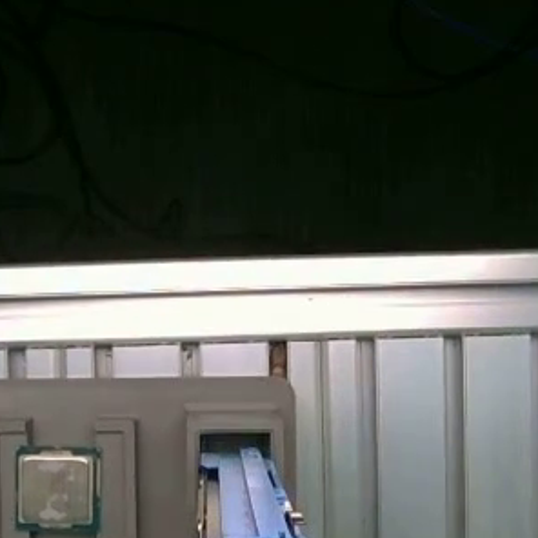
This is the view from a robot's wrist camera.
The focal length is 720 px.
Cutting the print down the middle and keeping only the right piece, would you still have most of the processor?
no
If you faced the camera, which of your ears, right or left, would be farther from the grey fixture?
left
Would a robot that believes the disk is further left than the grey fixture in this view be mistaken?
yes
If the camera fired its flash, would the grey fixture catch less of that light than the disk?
yes
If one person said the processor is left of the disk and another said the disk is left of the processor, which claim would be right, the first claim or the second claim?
the first claim
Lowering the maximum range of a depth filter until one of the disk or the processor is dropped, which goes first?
the processor
